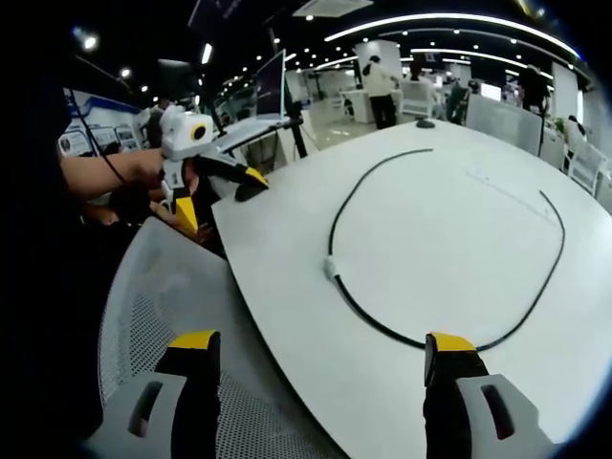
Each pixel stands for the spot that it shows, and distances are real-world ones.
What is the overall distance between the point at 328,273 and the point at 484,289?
22.7cm

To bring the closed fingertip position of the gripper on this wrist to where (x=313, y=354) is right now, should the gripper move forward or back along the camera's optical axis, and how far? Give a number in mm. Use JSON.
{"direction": "forward", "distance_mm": 77}

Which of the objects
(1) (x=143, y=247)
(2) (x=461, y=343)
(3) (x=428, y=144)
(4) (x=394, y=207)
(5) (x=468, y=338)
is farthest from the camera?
(3) (x=428, y=144)

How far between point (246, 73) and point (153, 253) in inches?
256.08

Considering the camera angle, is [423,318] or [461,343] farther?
[423,318]

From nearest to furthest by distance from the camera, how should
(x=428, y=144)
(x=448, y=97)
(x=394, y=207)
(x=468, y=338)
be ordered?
1. (x=468, y=338)
2. (x=394, y=207)
3. (x=428, y=144)
4. (x=448, y=97)

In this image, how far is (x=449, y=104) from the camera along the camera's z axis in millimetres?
1793

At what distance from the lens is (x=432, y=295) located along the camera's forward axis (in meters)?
0.22

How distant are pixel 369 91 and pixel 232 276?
3665 millimetres

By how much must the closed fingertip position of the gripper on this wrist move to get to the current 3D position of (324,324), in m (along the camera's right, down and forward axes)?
(0.008, 0.043, 0.102)

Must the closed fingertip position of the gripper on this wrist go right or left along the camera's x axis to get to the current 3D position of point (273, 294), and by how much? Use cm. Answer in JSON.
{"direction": "left", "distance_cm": 6.2}

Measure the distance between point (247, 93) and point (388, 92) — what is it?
410.5 centimetres

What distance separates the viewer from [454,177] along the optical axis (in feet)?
1.32

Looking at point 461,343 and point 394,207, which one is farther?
point 394,207

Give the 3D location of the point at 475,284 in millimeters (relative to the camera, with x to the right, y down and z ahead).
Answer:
(219, 64, 206)

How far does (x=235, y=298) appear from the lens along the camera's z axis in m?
0.30

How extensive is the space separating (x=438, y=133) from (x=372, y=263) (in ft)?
2.55

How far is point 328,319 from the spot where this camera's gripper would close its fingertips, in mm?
113

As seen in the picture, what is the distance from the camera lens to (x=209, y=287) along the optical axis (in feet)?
0.91

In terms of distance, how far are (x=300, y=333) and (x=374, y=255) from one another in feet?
0.50

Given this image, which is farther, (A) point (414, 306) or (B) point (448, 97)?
(B) point (448, 97)

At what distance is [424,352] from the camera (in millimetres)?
171

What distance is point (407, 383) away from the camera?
15.1 cm

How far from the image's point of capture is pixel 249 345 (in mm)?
230

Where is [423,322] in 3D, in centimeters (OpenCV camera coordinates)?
(12.6, 9.9, 19.7)

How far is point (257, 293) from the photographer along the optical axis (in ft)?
0.93

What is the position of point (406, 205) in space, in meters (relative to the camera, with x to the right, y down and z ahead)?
(0.178, -0.063, 0.360)
